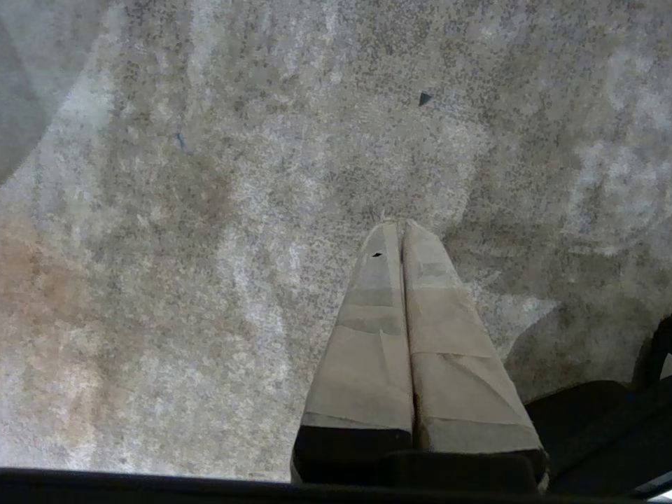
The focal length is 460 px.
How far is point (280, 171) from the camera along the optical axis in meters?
0.477

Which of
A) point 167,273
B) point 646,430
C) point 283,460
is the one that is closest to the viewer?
point 646,430

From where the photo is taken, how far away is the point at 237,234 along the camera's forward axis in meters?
0.498

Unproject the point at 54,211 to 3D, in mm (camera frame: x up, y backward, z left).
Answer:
(45, -512, 311)

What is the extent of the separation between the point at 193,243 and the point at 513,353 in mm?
381

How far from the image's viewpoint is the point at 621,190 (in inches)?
17.74

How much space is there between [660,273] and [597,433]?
242 millimetres

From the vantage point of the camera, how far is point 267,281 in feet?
1.670

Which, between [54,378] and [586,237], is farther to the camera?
[54,378]

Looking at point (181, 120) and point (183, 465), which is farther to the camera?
point (183, 465)

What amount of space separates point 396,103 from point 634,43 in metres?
0.231

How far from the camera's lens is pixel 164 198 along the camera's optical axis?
0.496 m

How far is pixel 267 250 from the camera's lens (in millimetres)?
500

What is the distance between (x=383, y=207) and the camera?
1.565 feet

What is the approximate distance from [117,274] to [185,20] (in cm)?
28.1

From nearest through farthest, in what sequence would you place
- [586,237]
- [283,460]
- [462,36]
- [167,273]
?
[462,36] < [586,237] < [167,273] < [283,460]

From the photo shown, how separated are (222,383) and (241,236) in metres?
0.185

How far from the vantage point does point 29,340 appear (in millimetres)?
559

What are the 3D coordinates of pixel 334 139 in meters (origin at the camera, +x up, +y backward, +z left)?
(0.114, -0.464, 0.002)

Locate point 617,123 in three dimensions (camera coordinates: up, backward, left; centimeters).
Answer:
(12.7, -43.5, -27.9)

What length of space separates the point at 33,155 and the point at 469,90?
0.462 meters

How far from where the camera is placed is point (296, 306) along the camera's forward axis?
1.685 ft

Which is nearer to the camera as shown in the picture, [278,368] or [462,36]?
[462,36]
